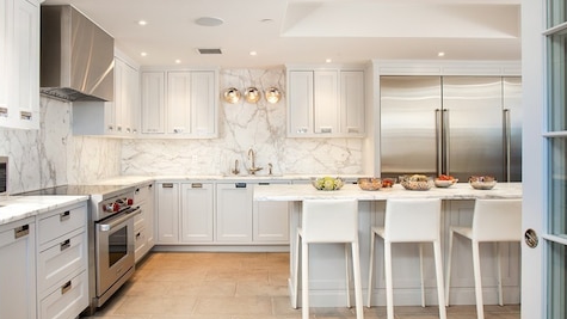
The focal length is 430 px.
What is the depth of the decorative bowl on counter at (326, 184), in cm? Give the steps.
Edges: (312, 183), (343, 183)
Physical size ≈ 24.1 cm
Apparent size = 343 − 312 = 31 px
Distance from the camera = focal length × physical size ÷ apparent size = 430 × 24.1 ÷ 31 = 334.3 cm
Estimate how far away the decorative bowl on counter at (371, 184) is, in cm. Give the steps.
Edges: (357, 183), (382, 184)
Physical size ≈ 19.2 cm
Apparent size = √((382 − 357)² + (184 − 183)²) = 25 px
Distance from the camera = focal length × physical size ÷ apparent size = 430 × 19.2 ÷ 25 = 330.2 cm
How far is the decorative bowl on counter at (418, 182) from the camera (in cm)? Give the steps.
Edges: (400, 182), (432, 182)
Physical size ≈ 24.6 cm
Apparent size = 432 − 400 = 32 px
Distance from the camera = focal length × physical size ÷ apparent size = 430 × 24.6 ÷ 32 = 330.6 cm
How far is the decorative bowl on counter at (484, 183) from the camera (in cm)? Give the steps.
Edges: (469, 182), (496, 182)
Physical size ≈ 20.6 cm
Apparent size = 496 − 469 = 27 px
Distance from the camera = focal length × physical size ÷ apparent size = 430 × 20.6 ÷ 27 = 328.1 cm
